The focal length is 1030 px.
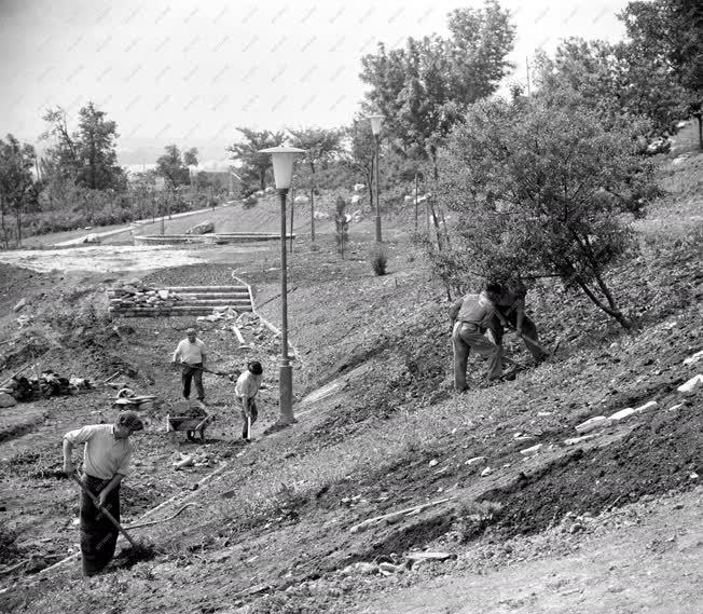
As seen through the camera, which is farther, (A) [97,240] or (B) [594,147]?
(A) [97,240]

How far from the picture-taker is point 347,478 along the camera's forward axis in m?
10.0

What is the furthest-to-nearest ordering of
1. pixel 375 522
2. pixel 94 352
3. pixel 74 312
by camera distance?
pixel 74 312 → pixel 94 352 → pixel 375 522

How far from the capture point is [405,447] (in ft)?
34.1

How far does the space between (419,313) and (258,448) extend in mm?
5964

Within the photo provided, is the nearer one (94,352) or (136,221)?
(94,352)

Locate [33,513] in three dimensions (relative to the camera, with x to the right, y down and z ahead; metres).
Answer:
(-3.76, 2.44, 12.16)

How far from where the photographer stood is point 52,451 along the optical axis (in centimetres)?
1511

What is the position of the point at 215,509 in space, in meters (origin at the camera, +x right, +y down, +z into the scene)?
(-1.44, 2.13, 10.83)

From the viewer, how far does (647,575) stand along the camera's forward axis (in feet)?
18.3

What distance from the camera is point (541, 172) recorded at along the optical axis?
12.0 m

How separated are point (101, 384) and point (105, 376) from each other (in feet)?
1.71

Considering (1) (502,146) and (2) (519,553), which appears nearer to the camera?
(2) (519,553)

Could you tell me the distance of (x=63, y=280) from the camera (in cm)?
3180

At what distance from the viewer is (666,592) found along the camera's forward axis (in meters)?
5.29

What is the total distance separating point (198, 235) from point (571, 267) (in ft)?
117

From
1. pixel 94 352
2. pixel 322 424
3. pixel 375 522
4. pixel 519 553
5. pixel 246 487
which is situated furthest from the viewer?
pixel 94 352

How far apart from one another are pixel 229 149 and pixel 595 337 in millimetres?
54856

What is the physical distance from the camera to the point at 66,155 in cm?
7381

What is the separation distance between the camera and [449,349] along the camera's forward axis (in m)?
15.8

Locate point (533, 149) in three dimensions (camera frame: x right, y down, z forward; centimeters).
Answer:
(213, -184, 1204)

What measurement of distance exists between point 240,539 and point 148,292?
1948 cm

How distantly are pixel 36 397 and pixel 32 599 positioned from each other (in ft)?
33.4
